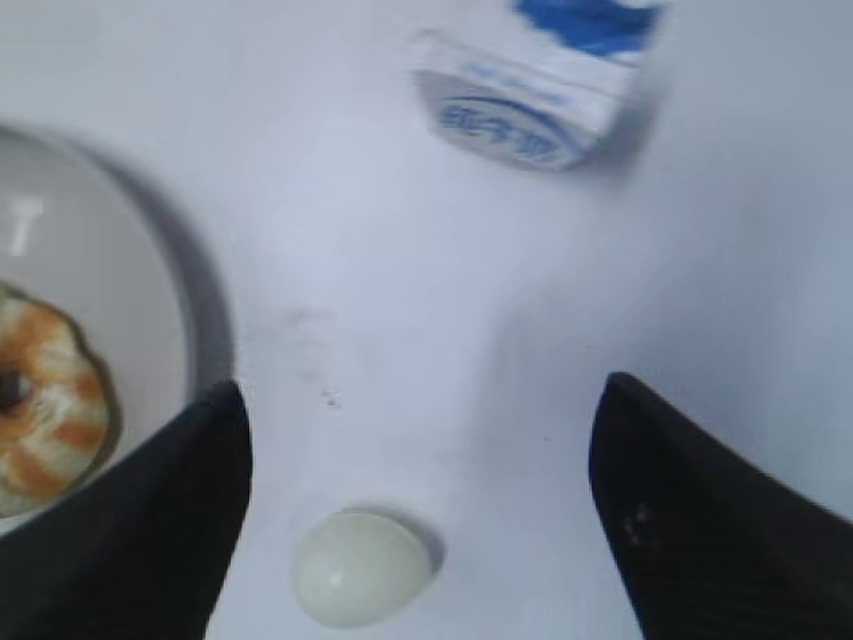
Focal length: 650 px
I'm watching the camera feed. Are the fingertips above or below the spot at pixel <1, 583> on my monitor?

above

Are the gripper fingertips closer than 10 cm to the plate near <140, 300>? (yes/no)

no

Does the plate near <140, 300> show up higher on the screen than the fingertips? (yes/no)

yes

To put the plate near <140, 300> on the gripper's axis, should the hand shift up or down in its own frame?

down

